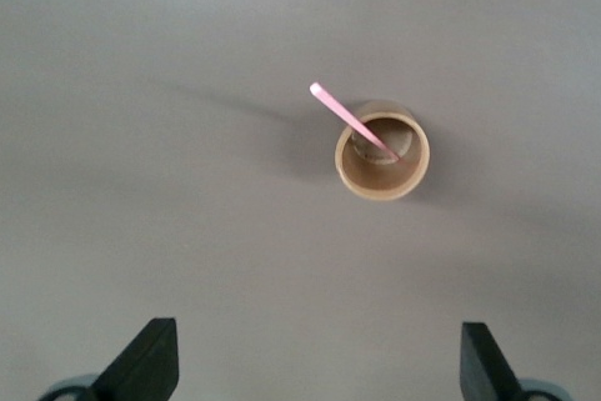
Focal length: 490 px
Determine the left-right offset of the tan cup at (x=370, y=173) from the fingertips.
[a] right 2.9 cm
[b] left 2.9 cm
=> a
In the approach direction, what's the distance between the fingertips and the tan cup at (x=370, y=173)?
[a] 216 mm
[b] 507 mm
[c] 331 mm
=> c
